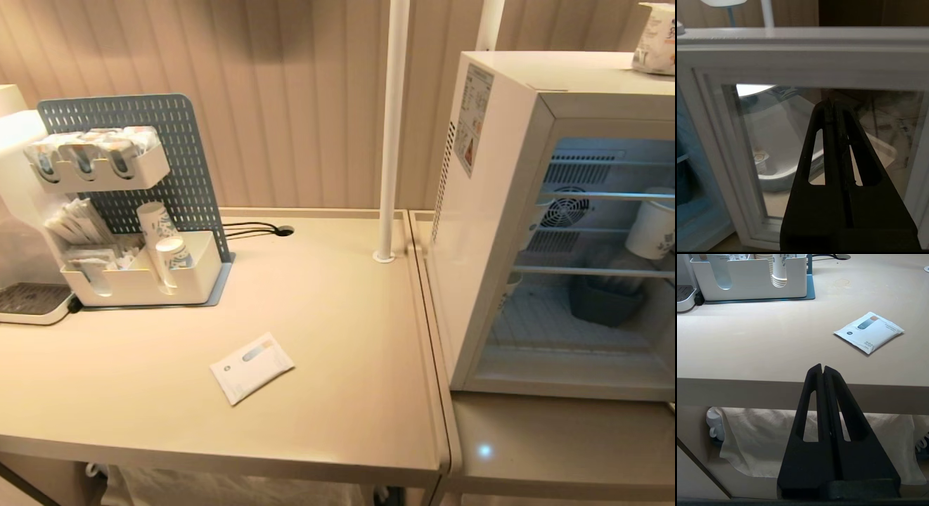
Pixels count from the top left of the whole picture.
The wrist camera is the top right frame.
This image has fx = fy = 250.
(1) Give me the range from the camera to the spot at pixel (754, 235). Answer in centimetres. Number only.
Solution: 51.0
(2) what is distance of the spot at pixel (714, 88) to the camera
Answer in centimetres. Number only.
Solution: 31.4
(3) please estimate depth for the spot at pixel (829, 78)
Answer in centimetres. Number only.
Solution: 29.2
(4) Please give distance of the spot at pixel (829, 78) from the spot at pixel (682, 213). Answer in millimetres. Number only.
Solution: 484
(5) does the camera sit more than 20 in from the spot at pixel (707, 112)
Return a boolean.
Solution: False
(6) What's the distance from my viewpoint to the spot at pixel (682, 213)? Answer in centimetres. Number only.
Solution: 57.6
